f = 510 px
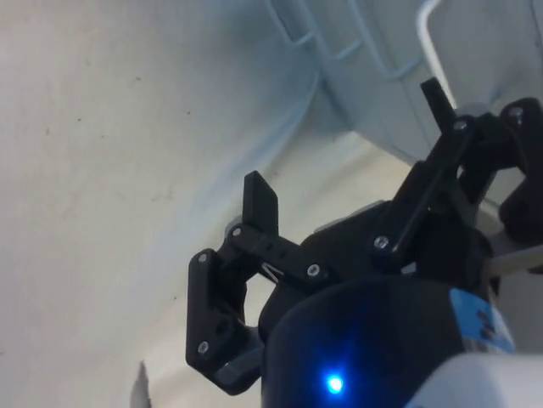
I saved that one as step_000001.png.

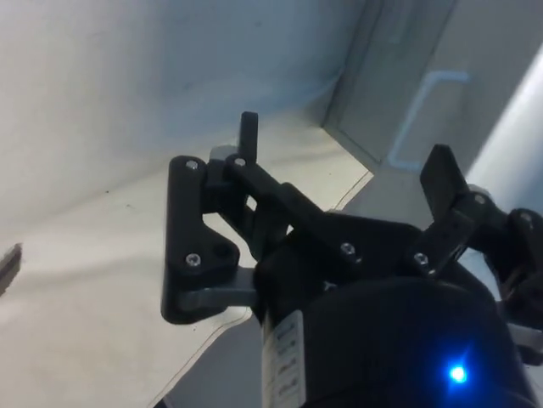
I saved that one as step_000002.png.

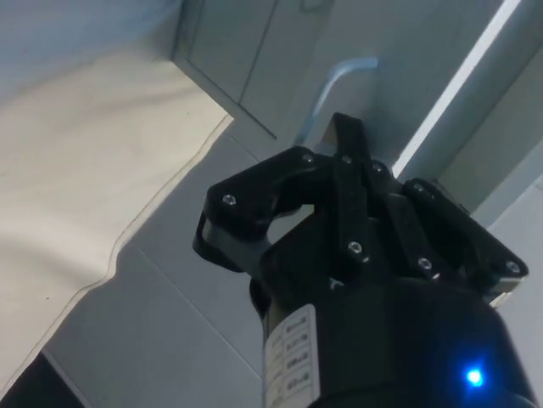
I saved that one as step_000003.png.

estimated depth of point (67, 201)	58 cm
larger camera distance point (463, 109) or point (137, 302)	point (137, 302)
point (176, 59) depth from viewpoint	54 cm
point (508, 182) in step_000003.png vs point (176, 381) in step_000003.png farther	point (176, 381) in step_000003.png
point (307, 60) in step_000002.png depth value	55 cm
